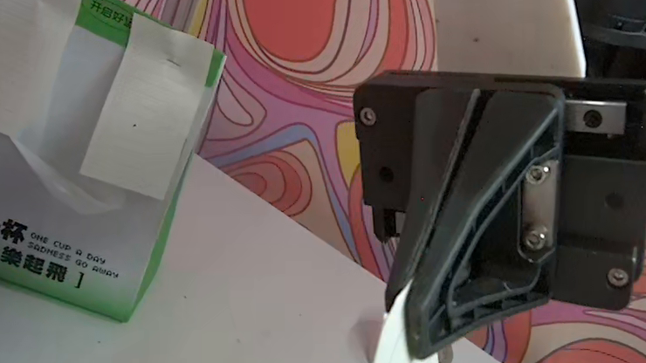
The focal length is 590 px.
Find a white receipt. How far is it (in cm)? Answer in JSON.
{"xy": [143, 134], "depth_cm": 51.3}
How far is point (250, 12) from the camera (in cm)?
86.8
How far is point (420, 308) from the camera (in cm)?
13.8
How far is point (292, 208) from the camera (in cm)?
94.5
